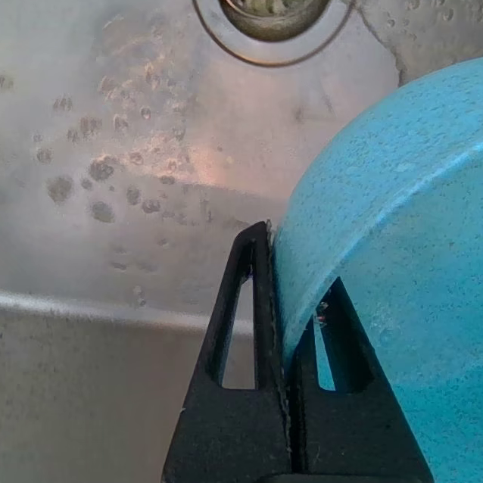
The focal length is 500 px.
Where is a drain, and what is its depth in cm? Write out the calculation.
Location: (272, 23)
Edge pixels: (203, 25), (343, 25)
Size in pixels = 343 − 203 = 140 px
Actual size ≈ 10.8 cm
Depth = focal length × actual size ÷ size in pixels = 500 × 10.8 ÷ 140 = 38.6 cm
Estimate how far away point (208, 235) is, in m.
0.41
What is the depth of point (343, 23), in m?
0.38
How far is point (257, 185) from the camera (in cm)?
41.0
